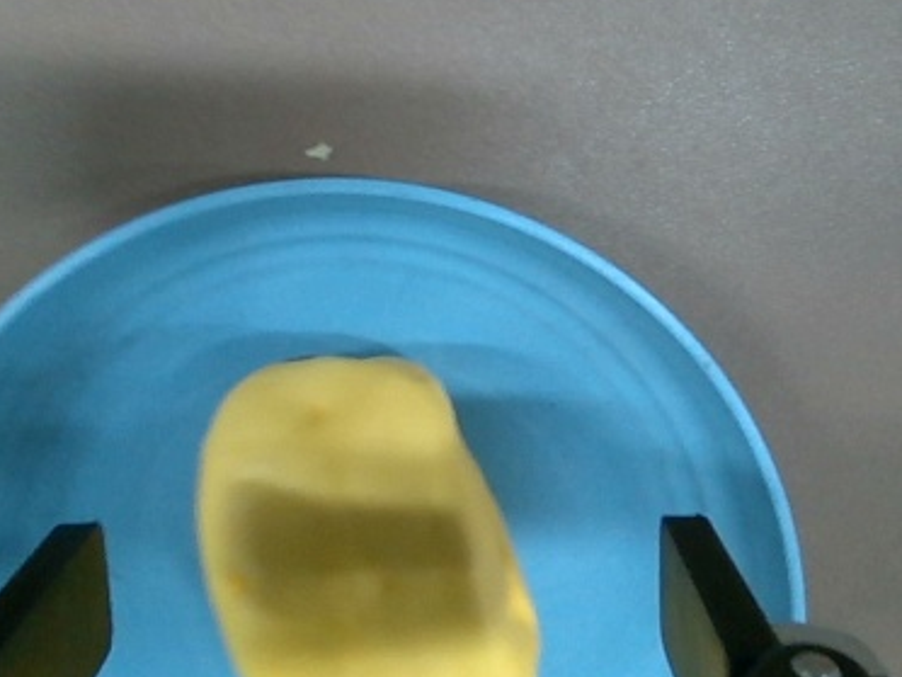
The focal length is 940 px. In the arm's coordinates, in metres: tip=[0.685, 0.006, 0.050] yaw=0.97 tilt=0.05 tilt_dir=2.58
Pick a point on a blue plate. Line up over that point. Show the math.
Blue plate: at (604, 425)
Spot straight below the gripper: (394, 477)
Gap right in the image ~ 0.047 m
Gap up in the image ~ 0.004 m
Image right, in the arm's axes = (cos(yaw), sin(yaw)) = (cos(0.97), sin(0.97)) = (0.565, 0.825)
Image up, in the arm's axes = (-sin(yaw), cos(yaw)) = (-0.825, 0.565)
Move = gap right * image right + gap up * image up = 0.047 * (0.565, 0.825) + 0.004 * (-0.825, 0.565) = (0.023, 0.041) m
New position = tip + move = (0.685, 0.006) + (0.023, 0.041) = (0.708, 0.047) m
Length of the move = sqrt(0.023**2 + 0.041**2) = 0.047 m
Already lined up (within 0.02 m)? 0.047 >= 0.02, so no
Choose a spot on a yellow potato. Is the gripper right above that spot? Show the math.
Yellow potato: at (369, 590)
Spot straight below the gripper: (394, 477)
Gap right in the image ~ -0.006 m
Gap up in the image ~ -0.022 m
Image right, in the arm's axes = (cos(yaw), sin(yaw)) = (cos(0.97), sin(0.97)) = (0.565, 0.825)
Image up, in the arm's axes = (-sin(yaw), cos(yaw)) = (-0.825, 0.565)
Move = gap right * image right + gap up * image up = -0.006 * (0.565, 0.825) + (-0.022) * (-0.825, 0.565) = (0.015, -0.017) m
New position = tip + move = (0.685, 0.006) + (0.015, -0.017) = (0.700, -0.011) m
Length of the move = sqrt(0.015**2 + (-0.017)**2) = 0.023 m
Lined up (within 0.02 m)? 0.023 >= 0.02, so no
